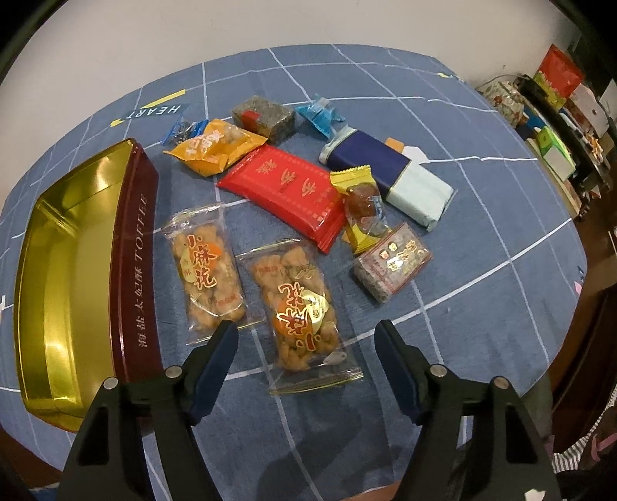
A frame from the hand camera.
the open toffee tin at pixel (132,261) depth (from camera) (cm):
13.2
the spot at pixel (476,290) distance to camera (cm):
16.4
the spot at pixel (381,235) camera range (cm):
16.0
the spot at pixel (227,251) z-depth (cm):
15.5
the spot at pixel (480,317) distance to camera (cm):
15.6
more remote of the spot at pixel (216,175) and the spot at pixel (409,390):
spot at pixel (216,175)
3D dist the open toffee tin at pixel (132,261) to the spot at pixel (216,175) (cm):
10.5
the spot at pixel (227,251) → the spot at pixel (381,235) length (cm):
10.6
